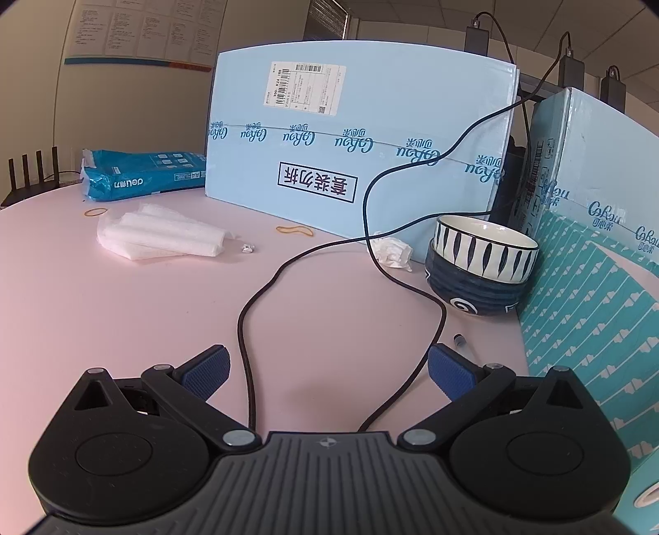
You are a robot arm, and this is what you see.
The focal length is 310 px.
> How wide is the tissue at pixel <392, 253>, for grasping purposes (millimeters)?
I'd estimate 44 millimeters.
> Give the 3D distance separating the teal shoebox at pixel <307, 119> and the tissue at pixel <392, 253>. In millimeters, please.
Estimated: 213 millimeters.
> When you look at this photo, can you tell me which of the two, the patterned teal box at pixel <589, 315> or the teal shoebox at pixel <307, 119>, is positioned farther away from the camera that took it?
I'd go with the teal shoebox.
